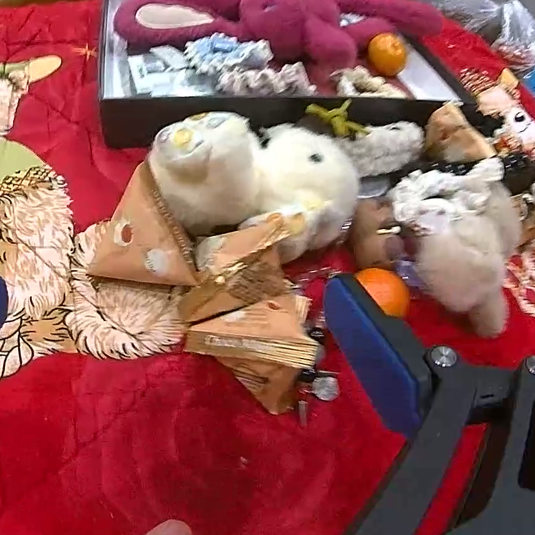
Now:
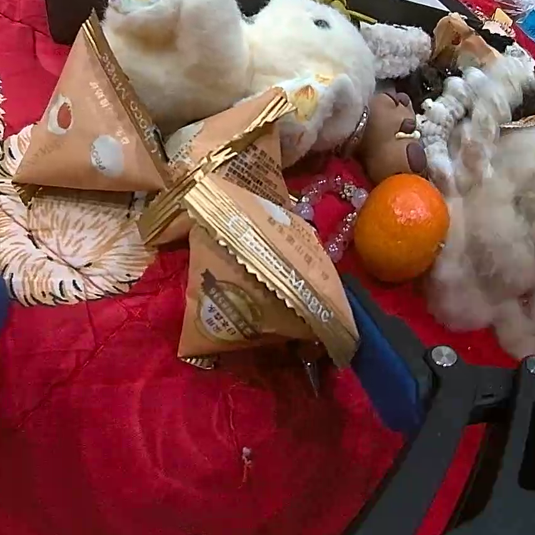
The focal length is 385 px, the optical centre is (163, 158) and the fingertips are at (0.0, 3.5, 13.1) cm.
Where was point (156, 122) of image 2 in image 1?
[190, 234]
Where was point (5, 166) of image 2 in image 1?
[77, 258]
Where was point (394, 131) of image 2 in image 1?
[376, 228]
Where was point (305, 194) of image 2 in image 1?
[299, 281]
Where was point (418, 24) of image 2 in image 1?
[414, 118]
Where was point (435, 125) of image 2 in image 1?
[411, 222]
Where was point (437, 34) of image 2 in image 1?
[429, 130]
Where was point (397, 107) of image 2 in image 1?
[380, 209]
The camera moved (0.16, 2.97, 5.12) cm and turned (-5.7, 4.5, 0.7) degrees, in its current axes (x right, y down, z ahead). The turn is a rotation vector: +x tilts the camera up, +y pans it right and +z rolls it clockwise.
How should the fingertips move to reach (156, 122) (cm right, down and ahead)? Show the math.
In image 1: (190, 234)
Lens distortion: small
Corrected for the turn = (190, 234) rotated by (5.7, -4.5, -0.7) degrees = (160, 195)
Shift in y = 195 - 122 = 73 px
Pixels from centre = 195 - 158 = 37 px
Depth = (focal length * move down - pixels from centre * move ahead) / shift = (385 * 2.97 - 37 * 5.12) / 73 = (1143.45 - 189.44) / 73 = 954.01 / 73 = 13.1 cm
Right of the camera = (x - centre x) * depth / focal length = (156 - 163) * 13.1 / 385 = -0.2 cm
Down from the camera = (y - centre y) * depth / focal length = (122 - 158) * 13.1 / 385 = -1.2 cm
Offset = (right, down, depth) - fingertips = (-0.2, -1.2, 13.1) - (0.0, 3.5, 13.1) = (-0.2, -4.7, 0.0) cm
Would closing now pinch that exact spot? no
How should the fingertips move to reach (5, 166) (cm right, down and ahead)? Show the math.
In image 1: (77, 258)
Lens distortion: too large to triangulate
Depth ~ 13.7 cm
Right of the camera ~ -6.0 cm
Down from the camera ~ 0.3 cm
Offset = (right, down, depth) - fingertips = (-6.0, 0.3, 13.7) - (0.0, 3.5, 13.1) = (-6.0, -3.2, 0.6) cm
Would closing now pinch that exact spot? no
